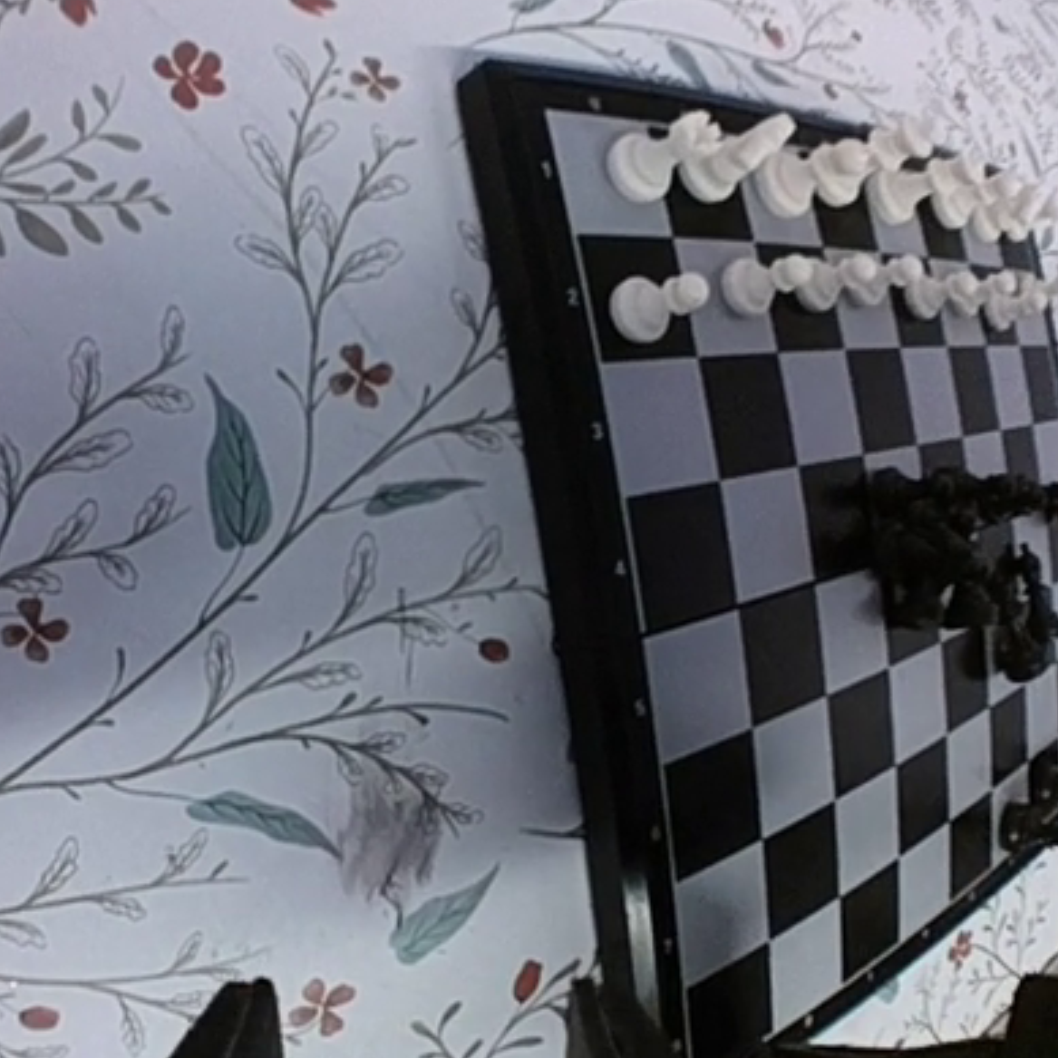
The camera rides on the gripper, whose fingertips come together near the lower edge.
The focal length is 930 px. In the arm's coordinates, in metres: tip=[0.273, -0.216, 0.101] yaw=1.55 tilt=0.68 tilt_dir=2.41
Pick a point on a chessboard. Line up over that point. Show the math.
Chessboard: pixel (800, 768)
Spot straight below the gripper: (204, 830)
Gap right in the image: about 0.156 m
Gap up in the image: about 0.000 m
Image right, in the arm's axes = (cos(yaw), sin(yaw)) = (cos(1.55), sin(1.55)) = (0.021, 1.000)
Image up, in the arm's axes = (-sin(yaw), cos(yaw)) = (-1.000, 0.021)
Move = gap right * image right + gap up * image up = 0.156 * (0.021, 1.000) + 0.000 * (-1.000, 0.021) = (0.003, 0.156) m
Goal = tip + move = (0.273, -0.216) + (0.003, 0.156) = (0.276, -0.060) m
Length of the move = sqrt(0.003^2 + 0.156^2) = 0.156 m
Lined up to begin with (within 0.02 m)? 0.156 >= 0.02, so no
